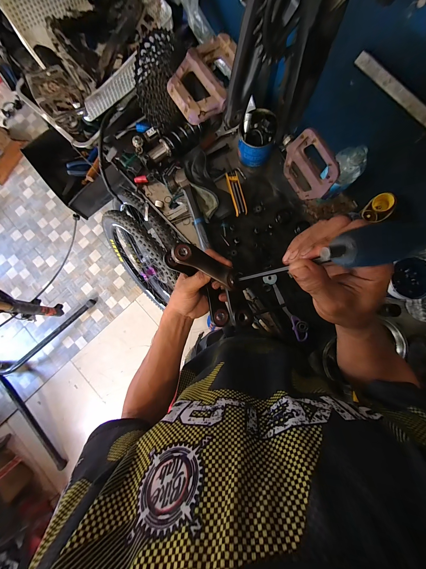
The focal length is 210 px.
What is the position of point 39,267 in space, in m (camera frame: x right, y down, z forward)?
(-1.232, -0.118, 1.506)

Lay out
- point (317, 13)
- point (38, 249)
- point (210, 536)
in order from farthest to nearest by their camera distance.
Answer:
1. point (38, 249)
2. point (317, 13)
3. point (210, 536)

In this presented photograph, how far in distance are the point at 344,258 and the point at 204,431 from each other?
219 millimetres

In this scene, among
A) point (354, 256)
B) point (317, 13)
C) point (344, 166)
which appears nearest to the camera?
point (354, 256)

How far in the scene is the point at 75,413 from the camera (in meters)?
1.410

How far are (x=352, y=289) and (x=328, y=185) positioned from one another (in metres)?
0.208

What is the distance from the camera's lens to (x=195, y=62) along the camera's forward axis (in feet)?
0.978

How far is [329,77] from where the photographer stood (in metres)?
0.436

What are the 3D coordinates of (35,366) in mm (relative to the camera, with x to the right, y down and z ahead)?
(-1205, 553, 1434)

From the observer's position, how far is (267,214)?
1.981 ft

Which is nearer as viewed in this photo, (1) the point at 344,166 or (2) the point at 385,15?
(2) the point at 385,15

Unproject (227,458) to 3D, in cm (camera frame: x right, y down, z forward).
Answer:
(1.3, 16.1, 19.6)

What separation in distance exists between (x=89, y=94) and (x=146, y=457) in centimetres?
70.8

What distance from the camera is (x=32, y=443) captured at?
1429mm

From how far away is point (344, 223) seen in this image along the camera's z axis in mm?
181

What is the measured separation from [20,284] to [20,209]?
0.556 m

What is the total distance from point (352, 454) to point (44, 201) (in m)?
2.108

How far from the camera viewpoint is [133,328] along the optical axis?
146.0cm

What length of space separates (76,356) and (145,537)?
61.51 inches

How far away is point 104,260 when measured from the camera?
4.952 feet

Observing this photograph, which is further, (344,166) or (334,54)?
(344,166)

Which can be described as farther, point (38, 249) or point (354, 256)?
point (38, 249)

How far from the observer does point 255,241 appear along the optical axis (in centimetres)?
60.1
